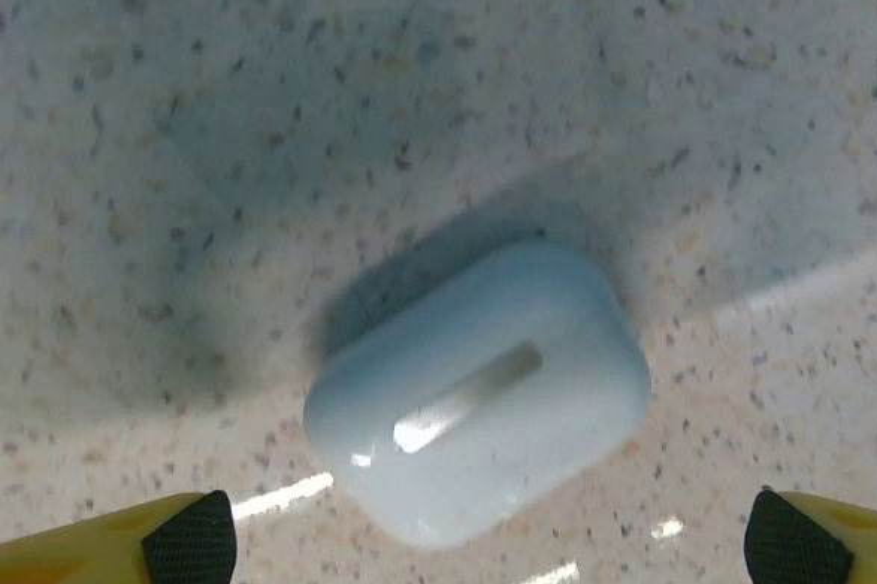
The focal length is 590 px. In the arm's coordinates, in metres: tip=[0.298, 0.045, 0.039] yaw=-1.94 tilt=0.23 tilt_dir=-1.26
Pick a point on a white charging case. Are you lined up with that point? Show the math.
White charging case: at (478, 411)
Where the gripper would land: (476, 479)
Gap right in the image ≈ 0.000 m
Gap up in the image ≈ 0.013 m
Image right, in the arm's axes = (cos(yaw), sin(yaw)) = (cos(-1.94), sin(-1.94)) = (-0.361, -0.933)
Image up, in the arm's axes = (-sin(yaw), cos(yaw)) = (0.933, -0.361)
Move = gap right × image right + gap up × image up = 0.000 × (-0.361, -0.933) + 0.013 × (0.933, -0.361) = (0.012, -0.005) m
Goal = tip + move = (0.298, 0.045) + (0.012, -0.005) = (0.310, 0.040) m
Distance to move = √(0.012² + (-0.005)²) = 0.013 m
Lined up (within 0.02 m)? 0.013 < 0.02, so yes
